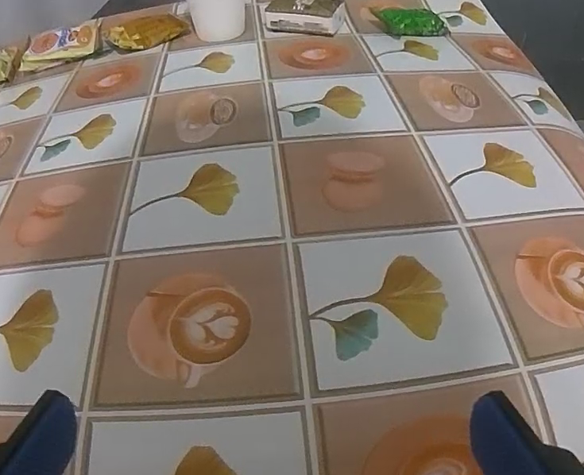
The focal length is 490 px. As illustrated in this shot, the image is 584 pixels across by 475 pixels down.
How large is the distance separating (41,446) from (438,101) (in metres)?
0.37

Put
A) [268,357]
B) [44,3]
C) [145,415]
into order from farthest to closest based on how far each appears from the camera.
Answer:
[44,3]
[268,357]
[145,415]

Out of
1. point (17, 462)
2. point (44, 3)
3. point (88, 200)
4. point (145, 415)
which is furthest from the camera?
point (44, 3)

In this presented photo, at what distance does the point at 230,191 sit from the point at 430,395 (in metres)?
0.17

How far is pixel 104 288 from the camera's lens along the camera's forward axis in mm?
250

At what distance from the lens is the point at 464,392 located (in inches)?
7.80

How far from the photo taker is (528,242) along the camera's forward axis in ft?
0.85

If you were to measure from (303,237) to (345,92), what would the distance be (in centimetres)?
17.1

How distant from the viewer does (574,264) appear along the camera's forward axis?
24.6cm

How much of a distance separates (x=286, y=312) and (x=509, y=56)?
38.4 cm

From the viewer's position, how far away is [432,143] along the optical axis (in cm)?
33.3

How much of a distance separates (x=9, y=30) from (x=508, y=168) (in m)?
1.30

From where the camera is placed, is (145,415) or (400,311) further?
(400,311)

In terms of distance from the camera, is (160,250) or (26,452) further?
(160,250)

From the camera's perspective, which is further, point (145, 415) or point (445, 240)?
point (445, 240)

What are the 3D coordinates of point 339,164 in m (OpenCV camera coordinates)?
(0.031, -0.048, 0.318)

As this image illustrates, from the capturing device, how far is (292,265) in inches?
10.10

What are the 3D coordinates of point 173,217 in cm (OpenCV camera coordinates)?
(-7.1, -1.3, 28.9)

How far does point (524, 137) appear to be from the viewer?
0.34 metres

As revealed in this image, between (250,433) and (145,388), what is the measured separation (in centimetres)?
5.4

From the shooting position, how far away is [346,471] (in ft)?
0.58

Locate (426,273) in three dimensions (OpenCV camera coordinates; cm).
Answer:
(7.0, 1.8, 24.8)

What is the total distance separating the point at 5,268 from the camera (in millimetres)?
265
